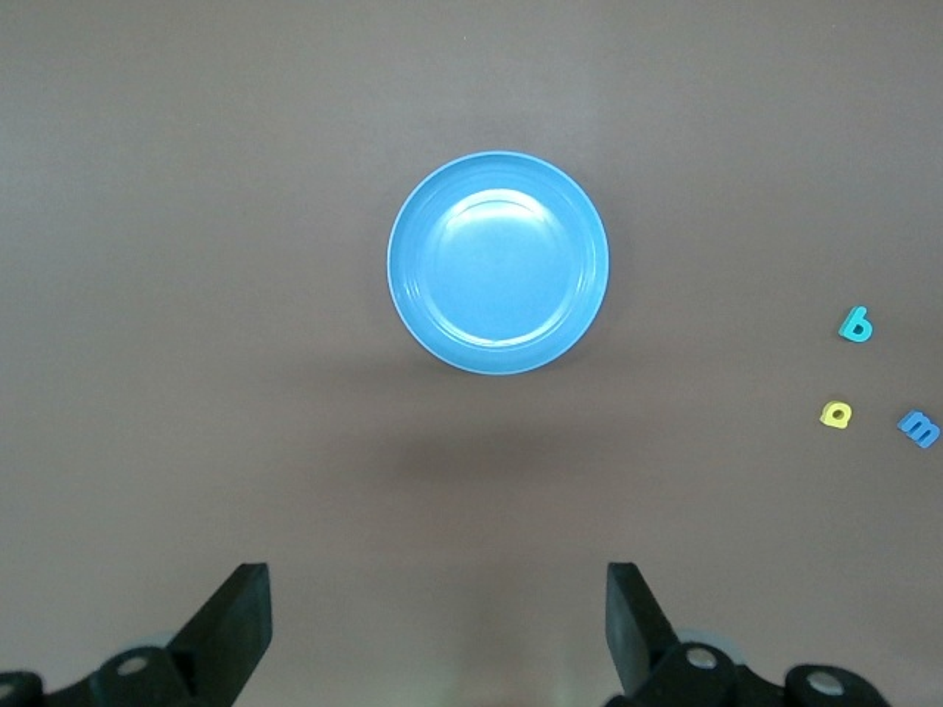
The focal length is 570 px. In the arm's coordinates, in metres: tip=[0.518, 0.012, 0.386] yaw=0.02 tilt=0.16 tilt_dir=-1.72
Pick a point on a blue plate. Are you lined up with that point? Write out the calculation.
Blue plate: at (498, 251)
Where the gripper would land: (475, 324)
Error right in the picture ≈ 0.022 m
Error up in the picture ≈ 0.068 m
Picture right, in the arm's axes = (cos(yaw), sin(yaw)) = (cos(0.02), sin(0.02)) = (1.000, 0.020)
Picture up, in the arm's axes = (-sin(yaw), cos(yaw)) = (-0.020, 1.000)
Move = error right × picture right + error up × picture up = 0.022 × (1.000, 0.020) + 0.068 × (-0.020, 1.000) = (0.021, 0.068) m
Goal = tip + move = (0.518, 0.012) + (0.021, 0.068) = (0.539, 0.080) m
Distance to move = √(0.021² + 0.068²) = 0.071 m
Lined up (within 0.02 m)? 0.071 ≥ 0.02, so no
